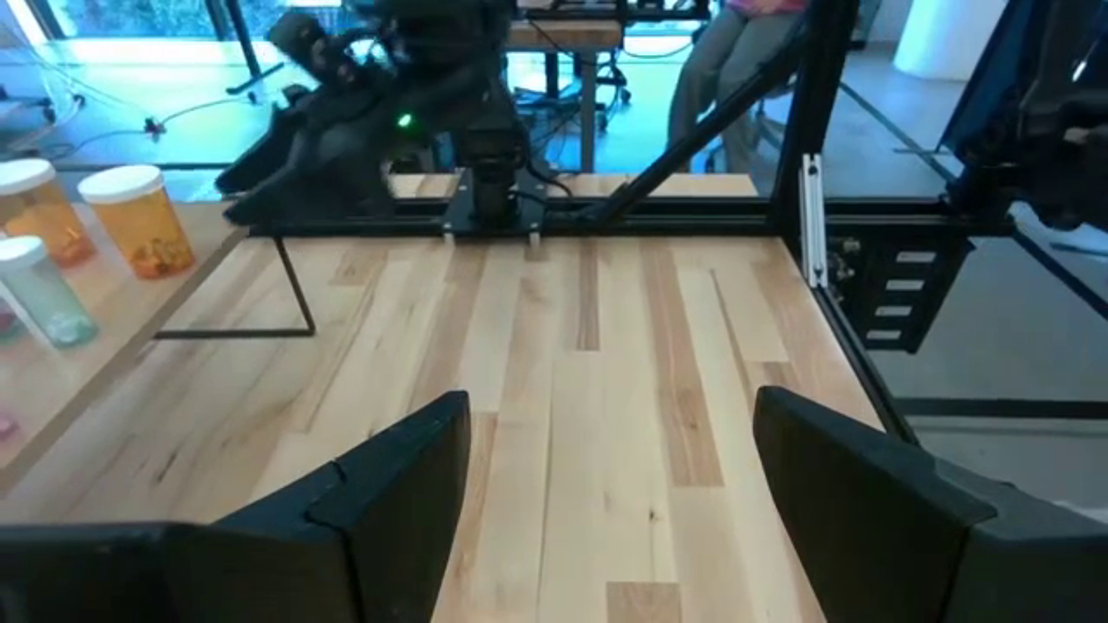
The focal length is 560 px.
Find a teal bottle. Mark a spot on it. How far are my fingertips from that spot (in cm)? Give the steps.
Where the fingertips would meet: at (611, 414), depth: about 11.0 cm
Teal bottle: at (47, 296), depth: about 31.4 cm
Ahead = object depth - fingertip depth = 31.4 - 11.0 = 20.4 cm
Right of the fingertips: about -30.0 cm
Down from the fingertips: about -3.0 cm
Total distance = sqrt(ahead^2 + right^2 + down^2) = sqrt(20.4^2 + (-30.0)^2 + (-3.0)^2) = 36.4 cm
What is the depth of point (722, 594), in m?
0.354
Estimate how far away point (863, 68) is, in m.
4.036
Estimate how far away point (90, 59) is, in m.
4.188
